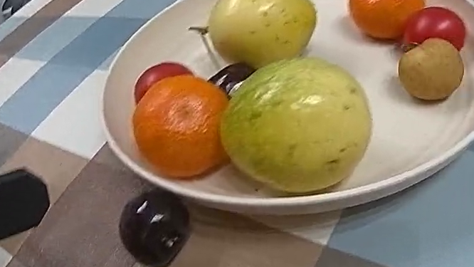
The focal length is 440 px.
[request] If the camera turned away from the dark plum @ (154, 228) by mistake, from which edge of the view would the dark plum @ (154, 228) leave, left or right?
[reply] left
[request] A person stands in front of the camera, facing it. Which of their hands, left or right, is nearer to the dark plum @ (154, 228)?
[reply] right
